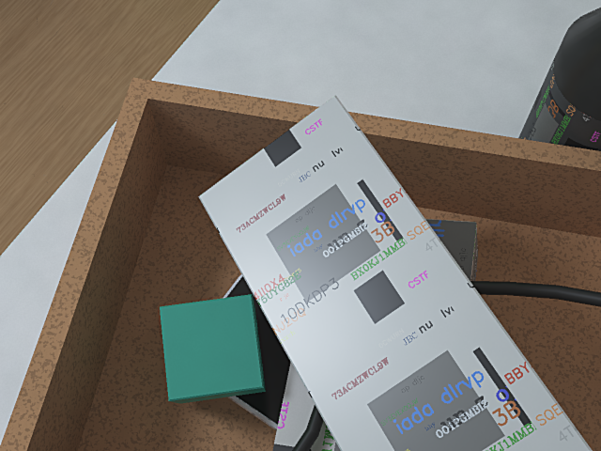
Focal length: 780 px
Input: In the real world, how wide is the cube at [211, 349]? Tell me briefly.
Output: The cube at [211, 349]: about 4.7cm.
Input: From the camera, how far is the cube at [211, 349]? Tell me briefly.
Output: Roughly 38.8cm from the viewpoint.
